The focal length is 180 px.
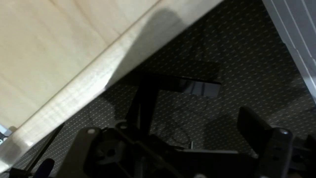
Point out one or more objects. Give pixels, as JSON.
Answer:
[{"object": "shelf", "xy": [49, 49]}]

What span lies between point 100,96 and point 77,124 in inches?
11.19

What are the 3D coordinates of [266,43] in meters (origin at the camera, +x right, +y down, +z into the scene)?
(0.466, -0.199, 0.779)

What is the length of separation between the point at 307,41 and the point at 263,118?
0.605 meters

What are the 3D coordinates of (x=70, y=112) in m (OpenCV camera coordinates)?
(-0.080, 0.020, 0.164)

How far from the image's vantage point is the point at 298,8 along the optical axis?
15.48 inches

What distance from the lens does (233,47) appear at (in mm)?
801

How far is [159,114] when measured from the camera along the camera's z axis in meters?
1.038

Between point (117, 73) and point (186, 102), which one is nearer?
point (117, 73)

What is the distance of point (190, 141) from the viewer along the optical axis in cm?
109.4

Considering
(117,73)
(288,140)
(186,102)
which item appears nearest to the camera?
(288,140)

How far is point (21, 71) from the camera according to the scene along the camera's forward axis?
16.0 centimetres

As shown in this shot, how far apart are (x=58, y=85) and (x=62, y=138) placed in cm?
122.1

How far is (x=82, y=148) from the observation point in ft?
0.300

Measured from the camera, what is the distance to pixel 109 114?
1.063m

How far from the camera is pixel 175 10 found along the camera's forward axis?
11.3 cm

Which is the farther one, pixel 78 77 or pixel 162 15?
pixel 78 77

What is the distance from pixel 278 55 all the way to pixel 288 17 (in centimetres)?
37.8
